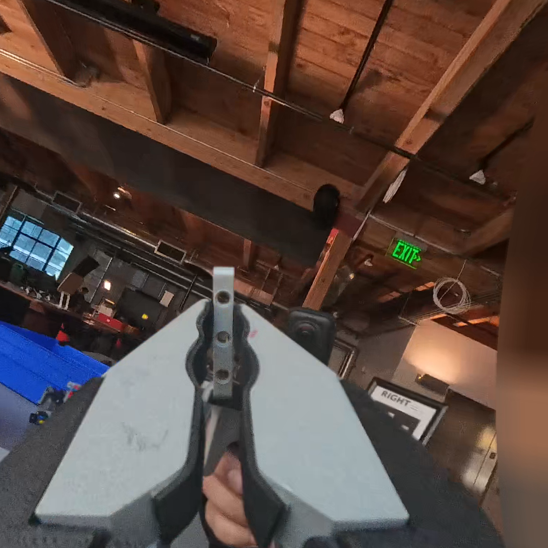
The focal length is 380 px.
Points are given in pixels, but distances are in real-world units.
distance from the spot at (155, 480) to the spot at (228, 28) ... 3.95 metres.
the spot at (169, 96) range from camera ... 4.51 metres.
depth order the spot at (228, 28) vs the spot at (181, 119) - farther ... The spot at (181, 119).
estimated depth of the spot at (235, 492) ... 0.23 metres.
